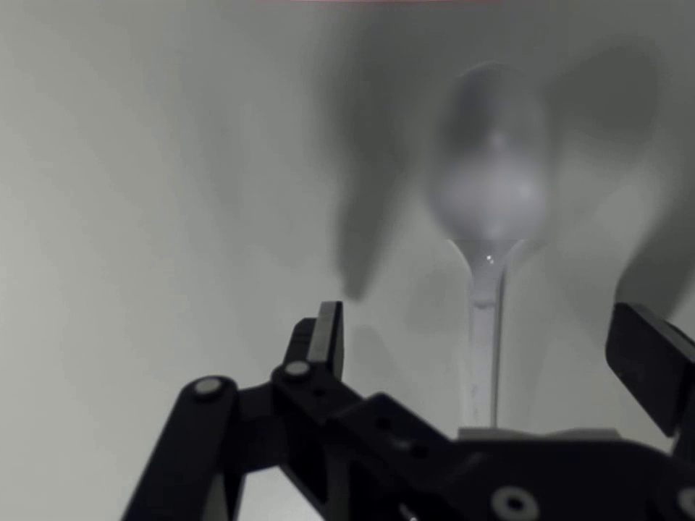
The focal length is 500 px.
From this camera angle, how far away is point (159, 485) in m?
0.082

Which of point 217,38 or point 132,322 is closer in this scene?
point 217,38

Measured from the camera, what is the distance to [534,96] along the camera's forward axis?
0.465 feet

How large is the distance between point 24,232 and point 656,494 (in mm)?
203

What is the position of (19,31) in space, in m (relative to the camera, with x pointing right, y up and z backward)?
(-0.107, 0.075, -0.169)

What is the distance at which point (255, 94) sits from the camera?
0.158 metres

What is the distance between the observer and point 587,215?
0.479 feet

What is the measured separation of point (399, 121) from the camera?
15.1cm

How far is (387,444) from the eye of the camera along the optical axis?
0.084 m

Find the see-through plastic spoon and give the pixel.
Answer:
[489,192]

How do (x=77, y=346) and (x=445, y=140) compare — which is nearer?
(x=445, y=140)

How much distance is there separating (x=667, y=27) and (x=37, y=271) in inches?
8.67

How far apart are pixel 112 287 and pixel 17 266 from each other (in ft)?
0.124

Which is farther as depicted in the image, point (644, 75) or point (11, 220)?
point (11, 220)

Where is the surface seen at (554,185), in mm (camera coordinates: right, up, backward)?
(63, 23, -146)

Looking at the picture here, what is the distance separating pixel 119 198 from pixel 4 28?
0.065 metres

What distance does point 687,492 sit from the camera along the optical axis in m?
0.068

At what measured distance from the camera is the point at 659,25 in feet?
0.431
